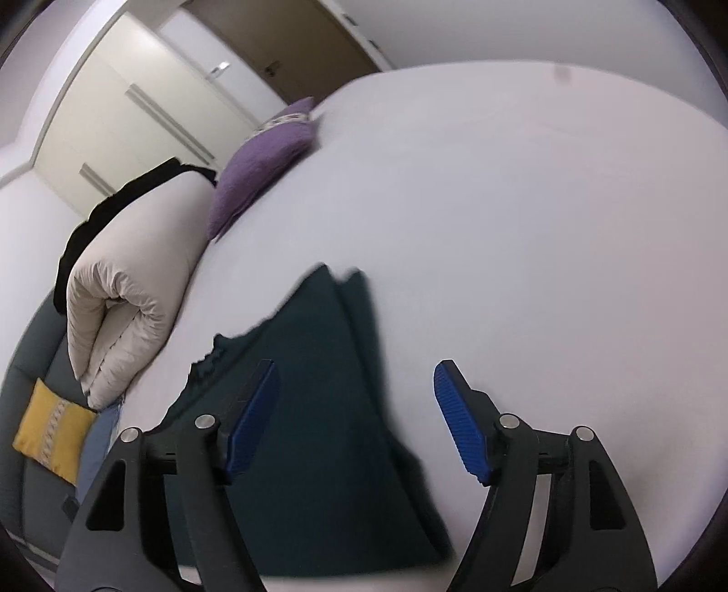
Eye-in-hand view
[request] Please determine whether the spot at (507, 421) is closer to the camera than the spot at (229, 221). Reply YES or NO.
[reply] YES
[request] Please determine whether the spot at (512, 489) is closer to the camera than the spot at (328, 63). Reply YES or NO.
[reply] YES
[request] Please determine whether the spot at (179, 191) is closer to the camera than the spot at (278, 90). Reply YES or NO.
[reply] YES
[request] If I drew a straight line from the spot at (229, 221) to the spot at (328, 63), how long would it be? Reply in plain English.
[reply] I get 79.4 in.
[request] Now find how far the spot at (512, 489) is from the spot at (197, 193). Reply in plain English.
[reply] approx 43.2 in
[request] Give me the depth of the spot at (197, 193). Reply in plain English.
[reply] 33.6 in from the camera.
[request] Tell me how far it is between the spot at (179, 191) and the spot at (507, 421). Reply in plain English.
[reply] Just about 41.6 in.
